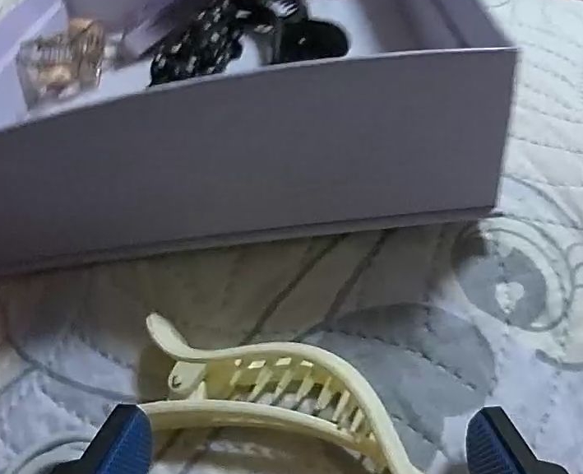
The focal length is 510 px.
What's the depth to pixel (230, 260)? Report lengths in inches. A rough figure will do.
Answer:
6 in.
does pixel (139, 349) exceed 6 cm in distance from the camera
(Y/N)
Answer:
Y.
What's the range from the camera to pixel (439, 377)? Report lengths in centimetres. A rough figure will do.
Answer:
13 cm.
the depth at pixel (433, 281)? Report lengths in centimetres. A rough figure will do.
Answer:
15 cm.
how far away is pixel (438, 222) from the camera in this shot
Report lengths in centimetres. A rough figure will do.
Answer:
16 cm.
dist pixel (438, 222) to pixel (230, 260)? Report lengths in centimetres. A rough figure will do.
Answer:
7 cm.
